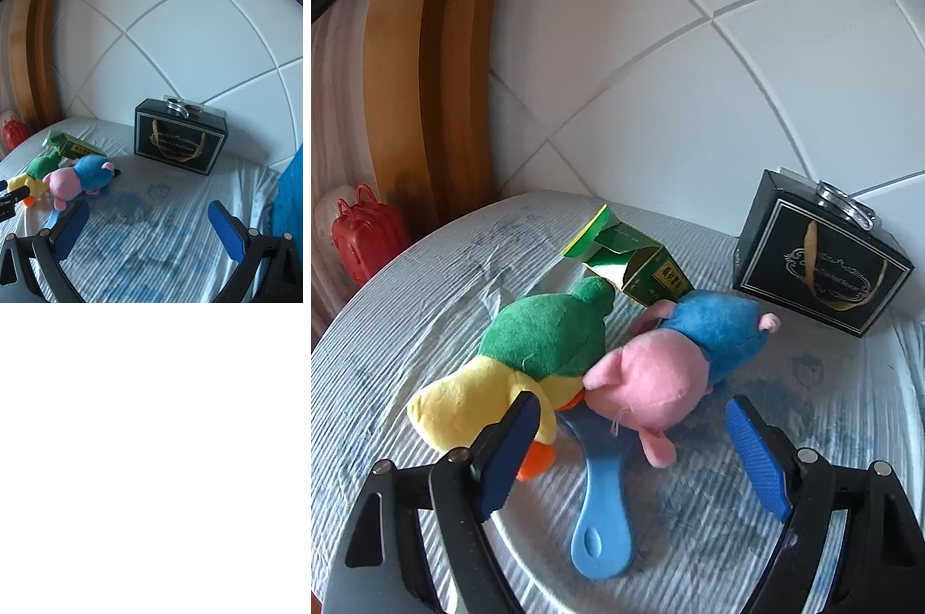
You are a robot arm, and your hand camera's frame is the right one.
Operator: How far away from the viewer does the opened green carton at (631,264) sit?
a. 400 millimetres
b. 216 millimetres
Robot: b
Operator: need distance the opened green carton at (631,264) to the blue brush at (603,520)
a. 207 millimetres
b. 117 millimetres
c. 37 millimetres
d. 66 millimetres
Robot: a
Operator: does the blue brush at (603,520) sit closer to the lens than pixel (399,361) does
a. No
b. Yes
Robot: b
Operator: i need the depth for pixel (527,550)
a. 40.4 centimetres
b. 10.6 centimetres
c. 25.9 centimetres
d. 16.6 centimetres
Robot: d
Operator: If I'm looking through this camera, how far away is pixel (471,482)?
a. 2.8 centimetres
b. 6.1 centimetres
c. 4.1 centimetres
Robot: b
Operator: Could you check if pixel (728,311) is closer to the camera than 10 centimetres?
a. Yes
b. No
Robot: b
